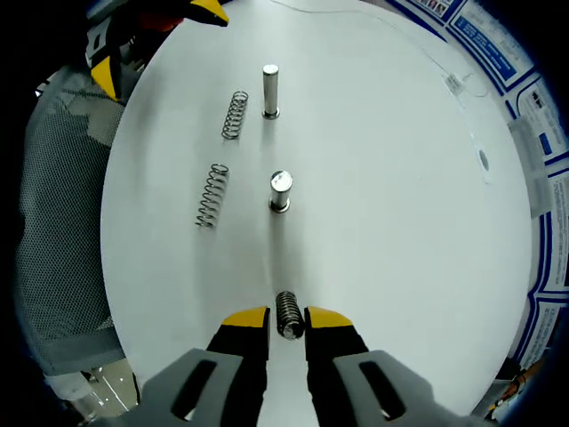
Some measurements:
the spot at (348, 290) distance to camera - 14.7 cm
the spot at (218, 220) z distance from camera - 14.6 cm
nearest to cam (the spot at (404, 124)|the spot at (262, 280)) - The spot at (262, 280)
3D dist the spot at (262, 280) to the spot at (218, 220) - 6.1 cm
